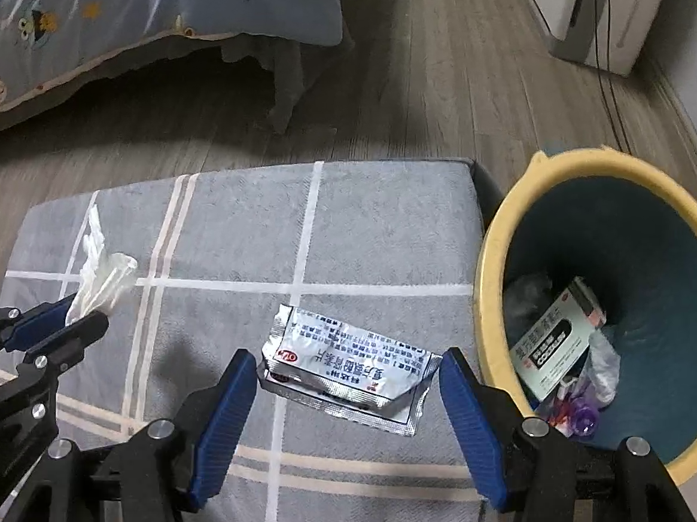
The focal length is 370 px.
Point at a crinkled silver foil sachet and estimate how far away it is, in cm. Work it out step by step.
Location: (349, 364)
Opposite edges: (263, 344), (426, 398)
Size in pixels = sqrt((426 - 263)^2 + (398 - 344)^2) = 172 px
Real size: about 5.7 cm
Depth = focal length * real size / size in pixels = 370 * 5.7 / 172 = 12.3 cm
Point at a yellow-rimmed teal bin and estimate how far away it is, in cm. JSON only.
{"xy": [616, 306], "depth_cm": 34.2}
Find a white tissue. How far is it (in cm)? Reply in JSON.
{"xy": [105, 274], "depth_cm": 17.3}
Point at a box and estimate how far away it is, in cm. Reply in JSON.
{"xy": [557, 339], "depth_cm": 34.4}
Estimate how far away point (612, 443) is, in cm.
26.8
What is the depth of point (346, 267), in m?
0.26
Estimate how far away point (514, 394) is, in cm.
17.8
